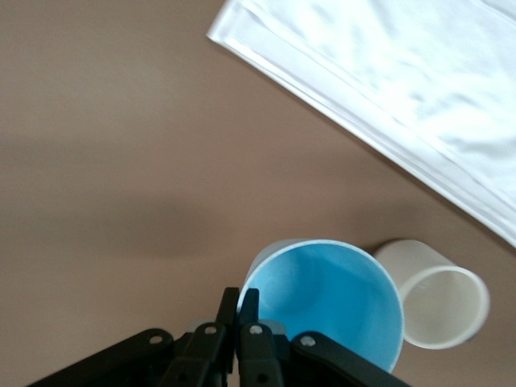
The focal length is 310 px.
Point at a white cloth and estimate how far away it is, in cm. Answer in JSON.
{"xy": [416, 76], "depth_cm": 33.7}
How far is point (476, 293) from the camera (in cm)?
30.8
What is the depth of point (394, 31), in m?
0.326
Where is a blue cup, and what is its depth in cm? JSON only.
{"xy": [325, 286], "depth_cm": 20.6}
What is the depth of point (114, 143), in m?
0.347
